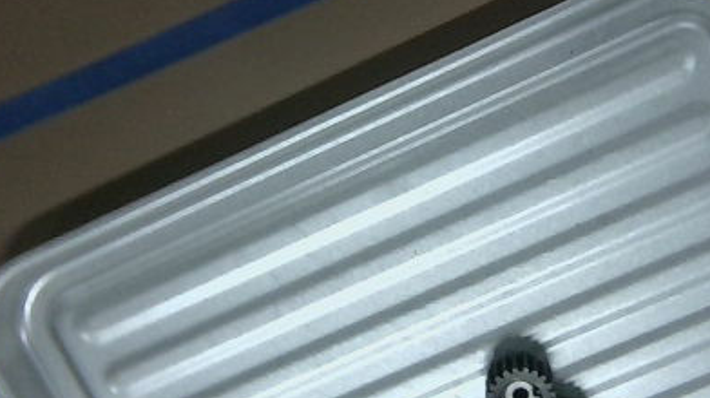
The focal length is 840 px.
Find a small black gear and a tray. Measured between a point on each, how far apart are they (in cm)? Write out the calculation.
Small black gear: pixel (518, 389), depth ≈ 25.9 cm
Tray: pixel (616, 185), depth ≈ 25.4 cm
Difference in the image plane ≈ 6.9 cm
Depth difference = 25.9 - 25.4 = 0.5 cm
Straight-line distance = √(difference in the image plane² + depth difference²) = √(6.9² + 0.5²) = 6.9 cm
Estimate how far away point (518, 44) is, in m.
0.246
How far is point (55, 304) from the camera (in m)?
0.261
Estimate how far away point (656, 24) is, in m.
0.245
